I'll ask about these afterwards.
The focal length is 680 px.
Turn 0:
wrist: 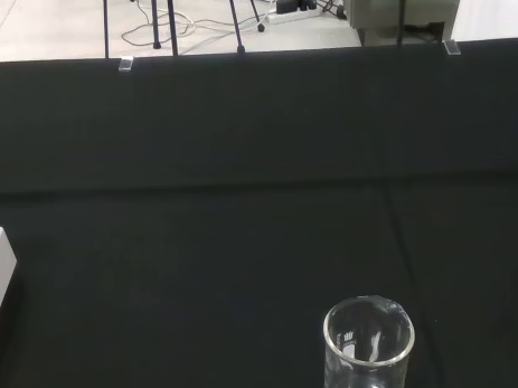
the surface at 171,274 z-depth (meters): 0.69
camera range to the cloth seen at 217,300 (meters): 0.66
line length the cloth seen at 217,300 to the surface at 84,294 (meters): 0.13
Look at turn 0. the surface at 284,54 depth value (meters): 1.05
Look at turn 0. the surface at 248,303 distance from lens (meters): 0.66
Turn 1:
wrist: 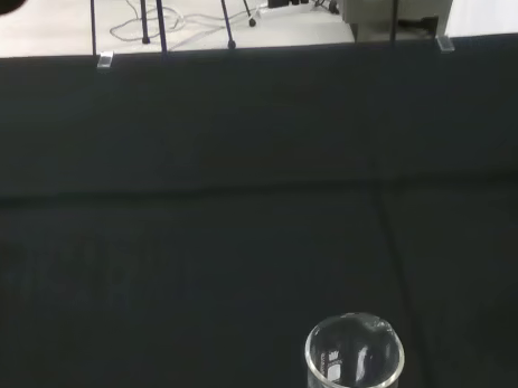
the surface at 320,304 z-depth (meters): 0.62
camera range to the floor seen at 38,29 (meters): 2.85
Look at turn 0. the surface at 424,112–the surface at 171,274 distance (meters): 0.43
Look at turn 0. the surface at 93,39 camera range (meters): 2.87
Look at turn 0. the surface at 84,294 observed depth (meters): 0.67
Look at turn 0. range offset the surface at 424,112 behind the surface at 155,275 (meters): 0.22
